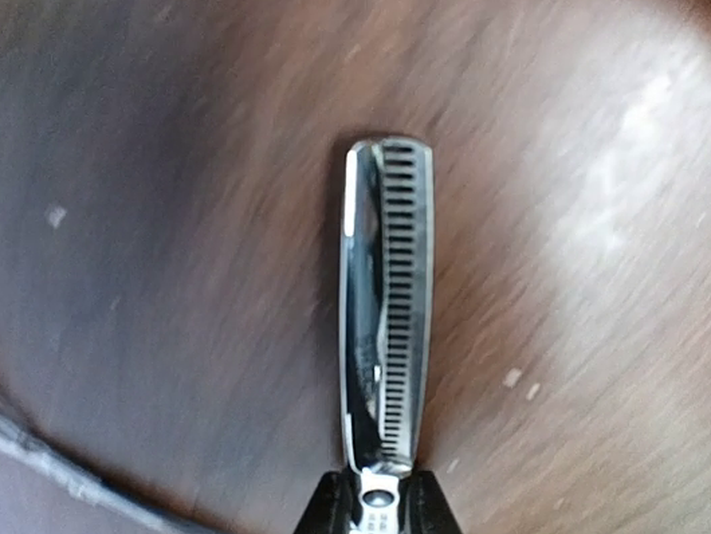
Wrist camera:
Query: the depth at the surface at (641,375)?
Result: I'd say 76 millimeters.
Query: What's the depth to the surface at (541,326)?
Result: It's about 74 millimeters away.
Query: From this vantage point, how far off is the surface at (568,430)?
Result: I'd say 85 millimeters.
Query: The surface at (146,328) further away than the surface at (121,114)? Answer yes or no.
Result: Yes.
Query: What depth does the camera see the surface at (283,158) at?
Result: About 66 millimeters from the camera.
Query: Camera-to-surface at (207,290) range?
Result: Close to 79 millimeters.
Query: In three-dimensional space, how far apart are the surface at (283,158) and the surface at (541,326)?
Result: Somewhere around 51 millimeters.
